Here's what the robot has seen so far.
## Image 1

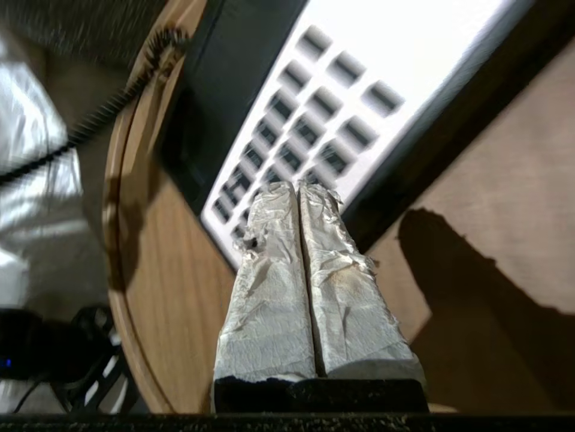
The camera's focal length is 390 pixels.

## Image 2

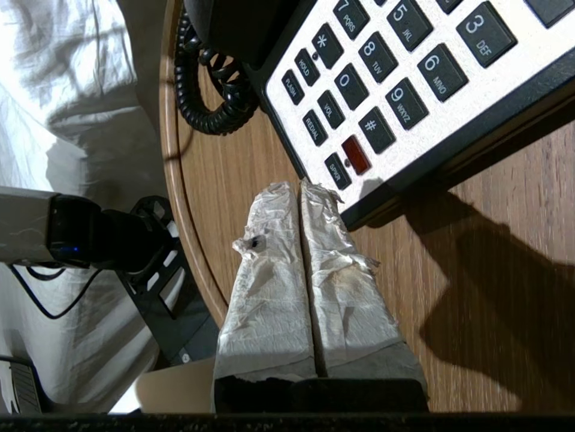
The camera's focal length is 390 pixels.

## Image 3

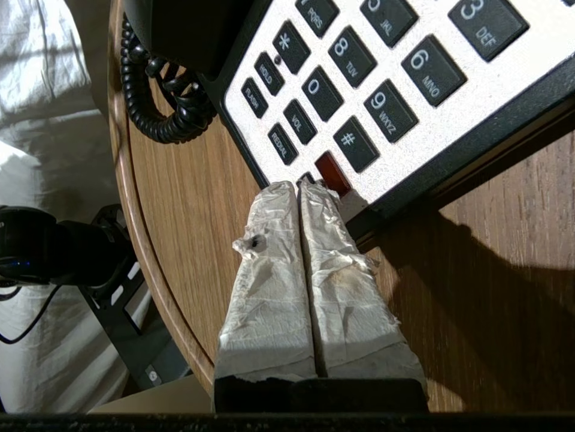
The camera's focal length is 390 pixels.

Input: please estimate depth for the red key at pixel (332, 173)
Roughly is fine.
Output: 0.13 m
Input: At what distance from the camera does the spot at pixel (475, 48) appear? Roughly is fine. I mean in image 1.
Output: 0.13 m
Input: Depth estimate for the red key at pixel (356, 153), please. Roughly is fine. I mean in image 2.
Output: 0.16 m
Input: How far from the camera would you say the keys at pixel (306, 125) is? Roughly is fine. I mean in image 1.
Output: 0.17 m
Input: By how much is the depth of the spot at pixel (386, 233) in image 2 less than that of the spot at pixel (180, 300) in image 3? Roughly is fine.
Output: 0.08 m
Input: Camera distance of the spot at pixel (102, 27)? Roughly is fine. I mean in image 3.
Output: 0.41 m
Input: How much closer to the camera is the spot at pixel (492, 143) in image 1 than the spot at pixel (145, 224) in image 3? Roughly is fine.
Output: 0.12 m
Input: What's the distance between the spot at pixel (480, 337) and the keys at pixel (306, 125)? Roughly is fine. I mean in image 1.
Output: 0.12 m
